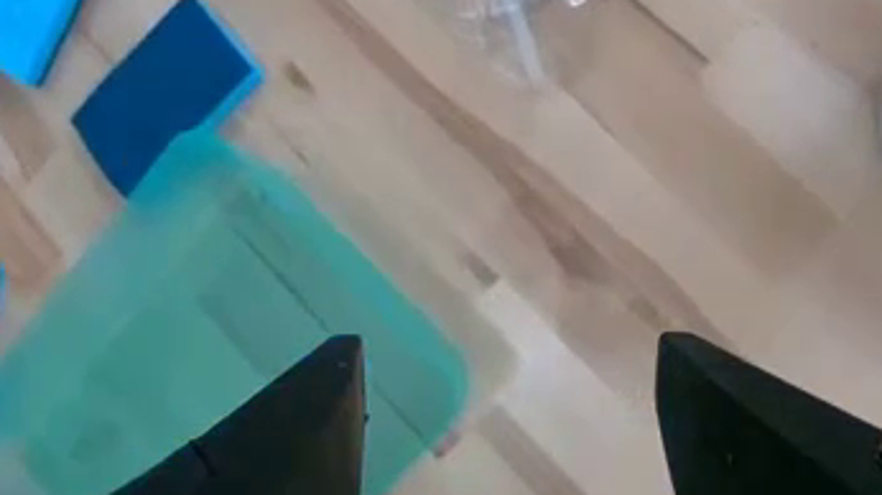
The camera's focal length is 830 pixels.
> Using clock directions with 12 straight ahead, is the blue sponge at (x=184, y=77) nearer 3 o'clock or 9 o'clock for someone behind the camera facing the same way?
9 o'clock
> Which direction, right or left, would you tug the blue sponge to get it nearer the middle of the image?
right
